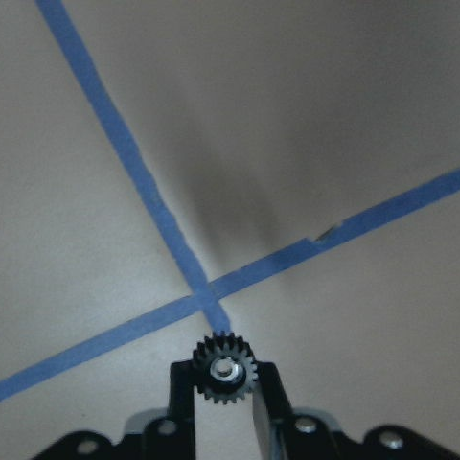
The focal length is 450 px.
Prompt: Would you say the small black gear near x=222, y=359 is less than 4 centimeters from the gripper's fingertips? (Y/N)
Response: Y

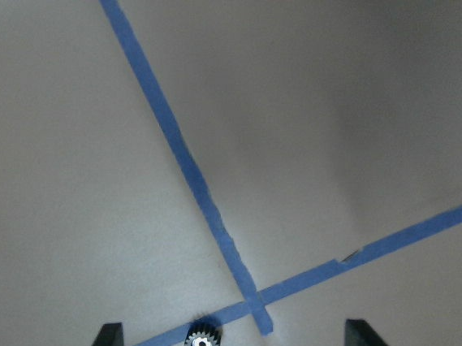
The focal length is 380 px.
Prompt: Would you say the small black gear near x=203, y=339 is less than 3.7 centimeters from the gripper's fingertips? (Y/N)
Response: N

